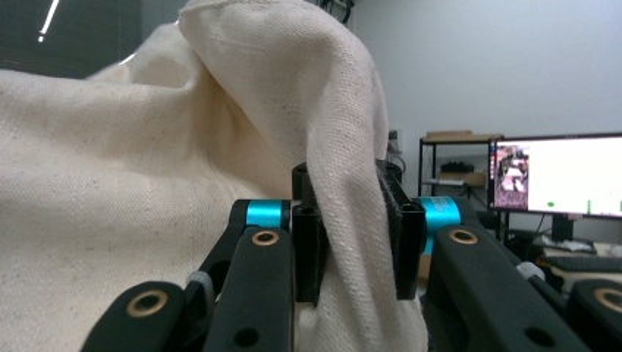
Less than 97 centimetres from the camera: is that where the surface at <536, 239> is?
no

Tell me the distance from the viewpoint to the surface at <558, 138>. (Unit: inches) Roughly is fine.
57

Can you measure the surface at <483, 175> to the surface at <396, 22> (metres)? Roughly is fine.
1.87

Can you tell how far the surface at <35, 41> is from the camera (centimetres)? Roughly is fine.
215

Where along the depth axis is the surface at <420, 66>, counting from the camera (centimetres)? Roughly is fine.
329

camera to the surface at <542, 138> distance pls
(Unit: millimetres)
1478

